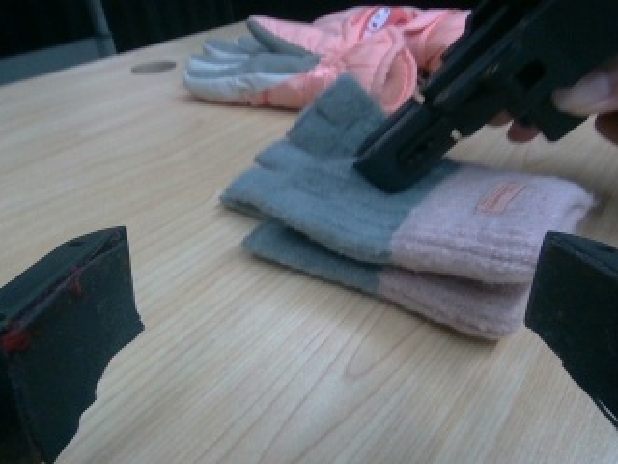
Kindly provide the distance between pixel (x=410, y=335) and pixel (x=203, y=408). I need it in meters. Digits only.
0.079
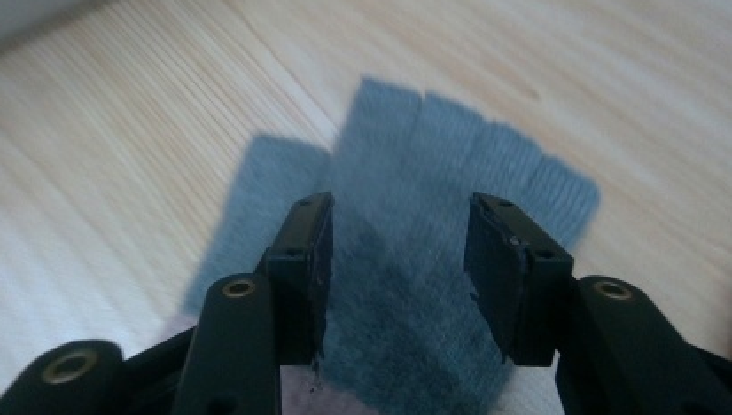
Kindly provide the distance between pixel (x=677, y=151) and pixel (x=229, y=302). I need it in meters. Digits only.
0.172
